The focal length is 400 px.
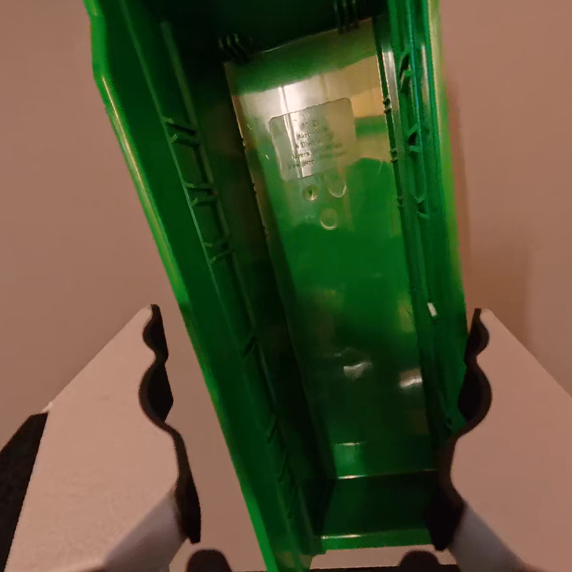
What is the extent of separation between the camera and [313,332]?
0.792ft

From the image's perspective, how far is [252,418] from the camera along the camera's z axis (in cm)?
18.5

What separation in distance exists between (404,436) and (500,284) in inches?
5.73

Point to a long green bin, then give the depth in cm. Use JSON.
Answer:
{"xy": [319, 260], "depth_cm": 23.1}

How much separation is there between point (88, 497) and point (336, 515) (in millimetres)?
218

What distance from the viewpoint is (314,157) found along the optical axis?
8.72 inches

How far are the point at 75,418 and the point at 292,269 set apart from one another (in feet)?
0.53

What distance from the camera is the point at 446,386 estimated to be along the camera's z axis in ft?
0.55

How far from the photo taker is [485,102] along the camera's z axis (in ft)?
0.93

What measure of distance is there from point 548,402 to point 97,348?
15.45 inches

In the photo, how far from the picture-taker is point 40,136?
0.36m

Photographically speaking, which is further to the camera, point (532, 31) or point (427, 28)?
point (532, 31)

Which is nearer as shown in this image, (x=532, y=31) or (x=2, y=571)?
(x=2, y=571)

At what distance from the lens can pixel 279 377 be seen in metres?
0.22

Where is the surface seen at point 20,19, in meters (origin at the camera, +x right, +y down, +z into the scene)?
(-0.187, -0.185, 0.338)

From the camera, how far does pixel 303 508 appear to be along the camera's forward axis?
0.22m

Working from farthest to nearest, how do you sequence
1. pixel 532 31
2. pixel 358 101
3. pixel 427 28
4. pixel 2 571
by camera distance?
pixel 532 31 > pixel 358 101 > pixel 427 28 > pixel 2 571

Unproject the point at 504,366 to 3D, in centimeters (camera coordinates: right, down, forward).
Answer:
(5.5, 2.0, 9.5)
